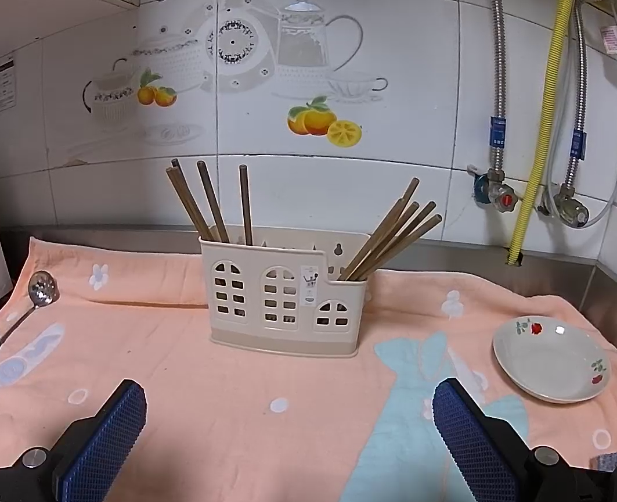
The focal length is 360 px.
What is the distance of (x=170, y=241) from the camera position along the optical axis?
1.658 feet

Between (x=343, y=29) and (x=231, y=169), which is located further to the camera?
(x=231, y=169)

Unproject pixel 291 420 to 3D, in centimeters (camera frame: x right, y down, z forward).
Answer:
(-1.5, 17.0, 33.0)

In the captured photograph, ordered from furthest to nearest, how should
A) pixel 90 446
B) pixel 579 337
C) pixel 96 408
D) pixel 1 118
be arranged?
1. pixel 1 118
2. pixel 579 337
3. pixel 96 408
4. pixel 90 446

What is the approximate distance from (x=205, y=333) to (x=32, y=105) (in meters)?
0.510

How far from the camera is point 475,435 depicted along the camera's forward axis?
0.075 metres

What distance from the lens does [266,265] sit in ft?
1.266

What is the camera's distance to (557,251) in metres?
0.493

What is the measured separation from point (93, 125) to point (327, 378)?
51.0cm

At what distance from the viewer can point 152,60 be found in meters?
0.430

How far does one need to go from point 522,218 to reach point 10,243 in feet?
2.971

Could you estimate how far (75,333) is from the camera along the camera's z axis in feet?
1.409

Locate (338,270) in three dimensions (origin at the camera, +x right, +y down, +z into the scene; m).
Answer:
(0.038, 0.024, 0.447)

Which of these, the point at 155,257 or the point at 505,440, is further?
the point at 155,257

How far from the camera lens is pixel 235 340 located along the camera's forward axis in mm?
436

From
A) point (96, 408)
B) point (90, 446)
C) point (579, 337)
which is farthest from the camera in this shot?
point (579, 337)

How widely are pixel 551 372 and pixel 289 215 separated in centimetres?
43.2

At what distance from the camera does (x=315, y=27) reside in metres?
0.408

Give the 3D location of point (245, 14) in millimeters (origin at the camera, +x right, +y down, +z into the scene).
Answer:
(-78, -323, 404)

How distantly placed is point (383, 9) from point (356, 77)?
0.109 m

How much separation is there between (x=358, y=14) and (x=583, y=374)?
0.562 meters

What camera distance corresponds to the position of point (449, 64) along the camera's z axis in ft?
1.347

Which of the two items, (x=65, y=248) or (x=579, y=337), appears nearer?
(x=579, y=337)
